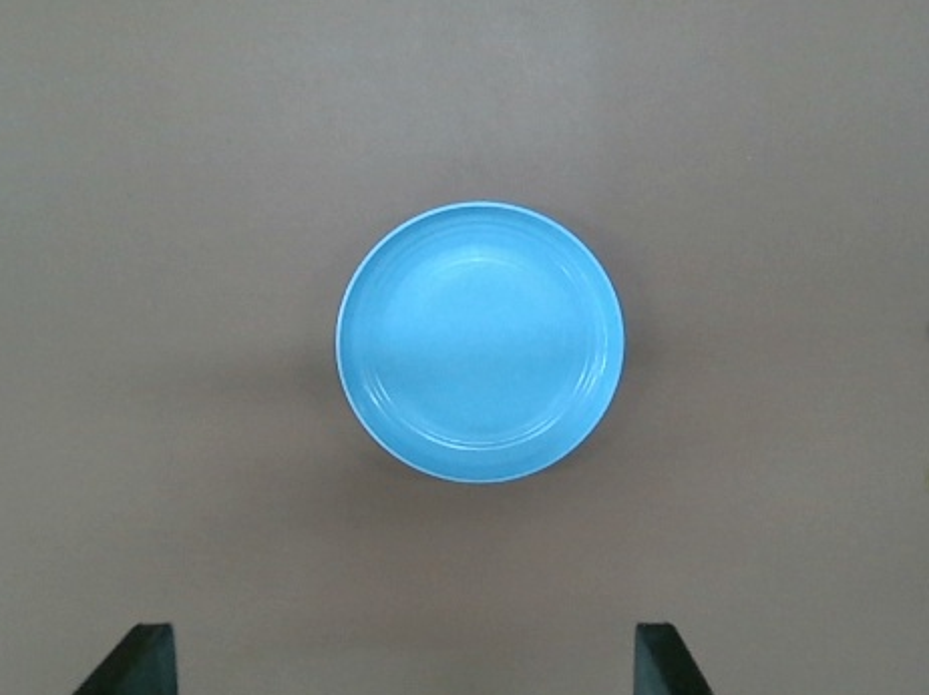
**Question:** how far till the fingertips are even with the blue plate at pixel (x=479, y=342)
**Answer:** Around 39.3 centimeters

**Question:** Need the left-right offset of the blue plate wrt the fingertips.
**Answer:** 2.6 centimeters to the right

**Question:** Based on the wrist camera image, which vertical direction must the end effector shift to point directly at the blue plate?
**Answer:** Up

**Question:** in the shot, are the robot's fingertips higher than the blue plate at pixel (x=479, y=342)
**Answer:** No

